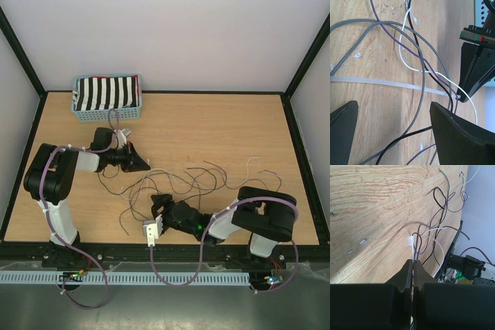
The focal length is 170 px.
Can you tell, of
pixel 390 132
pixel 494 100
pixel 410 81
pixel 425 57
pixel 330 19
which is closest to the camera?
pixel 330 19

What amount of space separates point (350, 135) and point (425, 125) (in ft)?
0.529

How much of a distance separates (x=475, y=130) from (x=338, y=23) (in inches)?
5.01

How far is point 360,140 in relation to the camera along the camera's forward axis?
159 millimetres

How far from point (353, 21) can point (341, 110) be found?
0.083m

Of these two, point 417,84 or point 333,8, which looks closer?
point 333,8

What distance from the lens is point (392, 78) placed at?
200 millimetres

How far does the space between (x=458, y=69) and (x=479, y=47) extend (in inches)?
6.32

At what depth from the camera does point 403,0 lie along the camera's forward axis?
0.725 ft

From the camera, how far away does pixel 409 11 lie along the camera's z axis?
232 mm

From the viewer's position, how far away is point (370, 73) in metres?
0.171

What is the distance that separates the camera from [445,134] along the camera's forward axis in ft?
0.352

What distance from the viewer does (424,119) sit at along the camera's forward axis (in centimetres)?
26.6

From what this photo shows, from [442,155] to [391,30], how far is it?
0.476ft

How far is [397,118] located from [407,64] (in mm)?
71

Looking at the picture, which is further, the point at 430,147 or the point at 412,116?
the point at 430,147

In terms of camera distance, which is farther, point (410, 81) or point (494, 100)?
point (494, 100)

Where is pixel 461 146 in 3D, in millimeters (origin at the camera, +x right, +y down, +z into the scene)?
(23, 30, 82)

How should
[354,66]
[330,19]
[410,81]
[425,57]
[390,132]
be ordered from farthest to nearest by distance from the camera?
1. [425,57]
2. [410,81]
3. [390,132]
4. [354,66]
5. [330,19]

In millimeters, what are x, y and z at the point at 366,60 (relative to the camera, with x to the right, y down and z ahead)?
(-45, -21, 166)

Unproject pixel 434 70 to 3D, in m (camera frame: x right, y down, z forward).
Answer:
(0.036, -0.021, 0.296)

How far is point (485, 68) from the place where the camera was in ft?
0.756

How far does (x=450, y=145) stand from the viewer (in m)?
0.098
